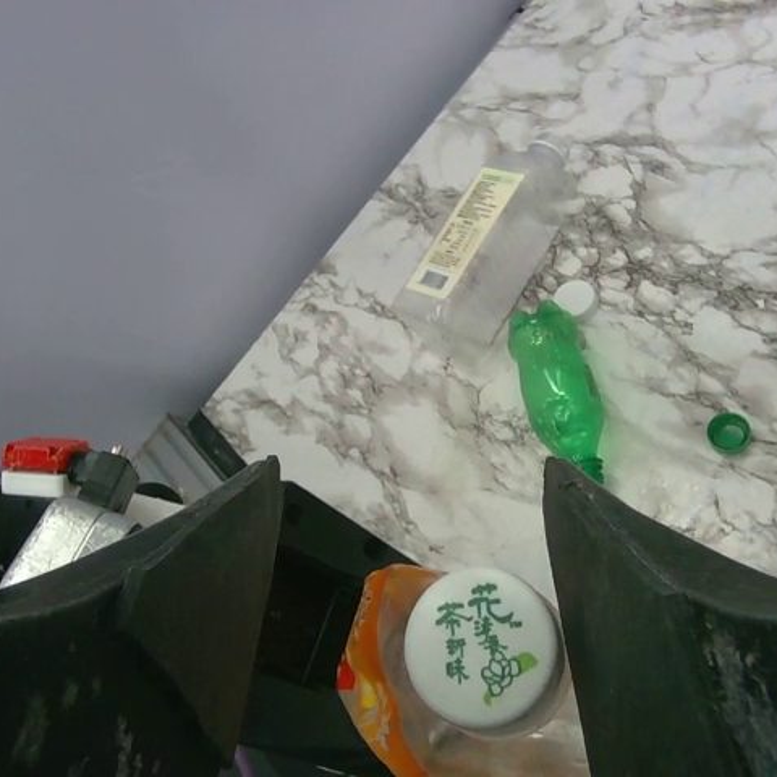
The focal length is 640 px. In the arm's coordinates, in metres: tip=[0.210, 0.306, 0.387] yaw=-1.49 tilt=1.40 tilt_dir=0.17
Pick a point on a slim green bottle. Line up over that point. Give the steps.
Slim green bottle: at (556, 381)
Where the gripper would land: (666, 651)
Gap right in the picture ≈ -0.040 m
Gap up in the picture ≈ 0.198 m
Picture right, in the arm's axes = (cos(yaw), sin(yaw)) = (cos(-1.49), sin(-1.49)) = (0.081, -0.997)
Picture up, in the arm's axes = (-sin(yaw), cos(yaw)) = (0.997, 0.081)
Move = gap right · picture right + gap up · picture up = -0.040 · (0.081, -0.997) + 0.198 · (0.997, 0.081) = (0.194, 0.056) m
Target = tip + move = (0.210, 0.306) + (0.194, 0.056) = (0.404, 0.362) m
Length of the move = √(0.194² + 0.056²) = 0.202 m
Lined up already (within 0.02 m)? 0.202 ≥ 0.02, so no
